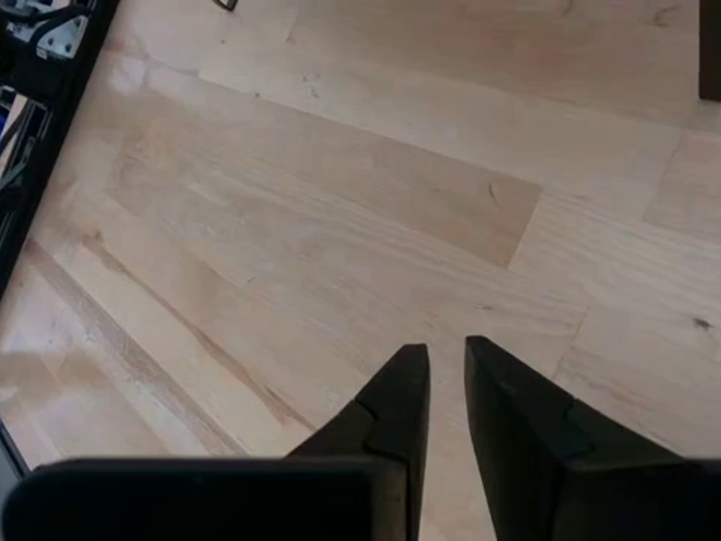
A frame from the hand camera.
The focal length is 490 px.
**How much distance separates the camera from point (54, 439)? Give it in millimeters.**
Around 491 millimeters

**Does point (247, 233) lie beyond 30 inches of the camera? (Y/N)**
N

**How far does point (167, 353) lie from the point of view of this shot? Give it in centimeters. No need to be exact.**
Around 41 centimeters

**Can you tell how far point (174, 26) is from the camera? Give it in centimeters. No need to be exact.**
Around 50 centimeters

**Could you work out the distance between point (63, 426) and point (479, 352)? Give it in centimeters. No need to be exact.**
Around 52 centimeters

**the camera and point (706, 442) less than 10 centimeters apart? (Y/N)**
N

